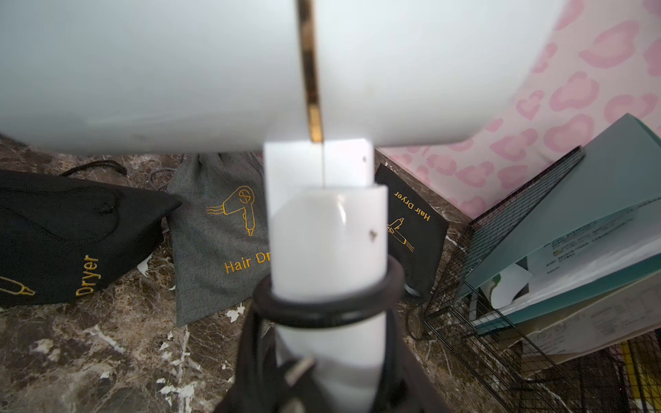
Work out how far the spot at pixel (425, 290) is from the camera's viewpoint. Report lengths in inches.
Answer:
15.3in
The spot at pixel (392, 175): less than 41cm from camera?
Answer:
No
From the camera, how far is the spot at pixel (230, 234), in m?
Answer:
0.296m
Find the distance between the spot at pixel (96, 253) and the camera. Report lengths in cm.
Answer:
22.9cm
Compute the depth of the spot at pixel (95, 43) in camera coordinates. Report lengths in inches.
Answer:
1.7in
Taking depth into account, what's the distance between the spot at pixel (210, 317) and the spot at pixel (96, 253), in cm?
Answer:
13.4cm
